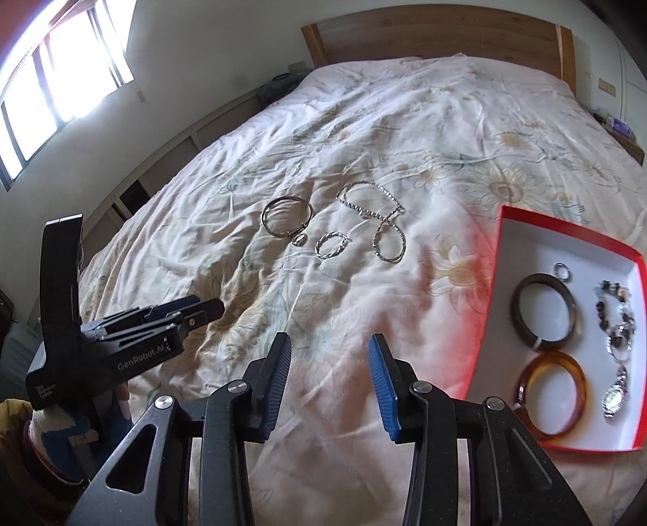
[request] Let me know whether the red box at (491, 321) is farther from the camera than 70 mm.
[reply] Yep
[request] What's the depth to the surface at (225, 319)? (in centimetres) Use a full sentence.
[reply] The depth of the surface at (225, 319) is 26.3 cm.
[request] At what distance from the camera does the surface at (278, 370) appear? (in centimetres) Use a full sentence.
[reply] Relative to the camera, the surface at (278, 370) sits at a depth of 9.2 cm.
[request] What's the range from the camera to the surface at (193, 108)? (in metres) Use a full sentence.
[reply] The surface at (193, 108) has a depth from the camera of 1.153 m.
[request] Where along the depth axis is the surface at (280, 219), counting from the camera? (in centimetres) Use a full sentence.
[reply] From the viewpoint of this photo, the surface at (280, 219) is 32.8 cm away.
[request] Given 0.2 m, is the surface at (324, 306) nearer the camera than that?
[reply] Nope
